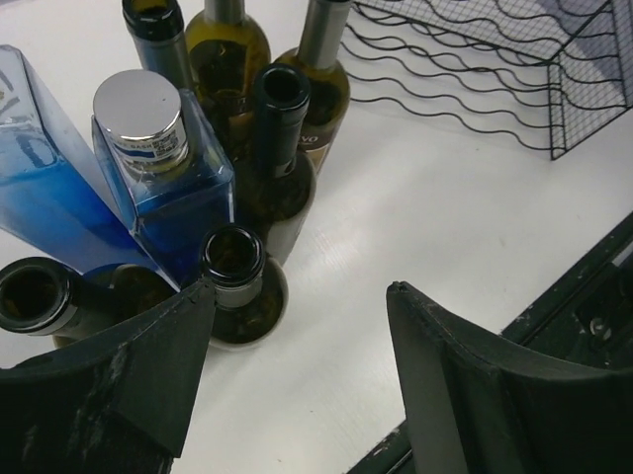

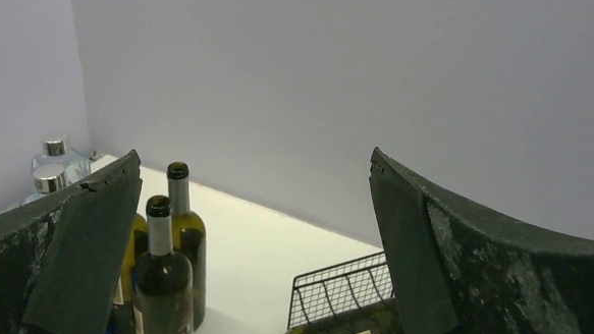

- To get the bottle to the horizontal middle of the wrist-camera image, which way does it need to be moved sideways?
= right
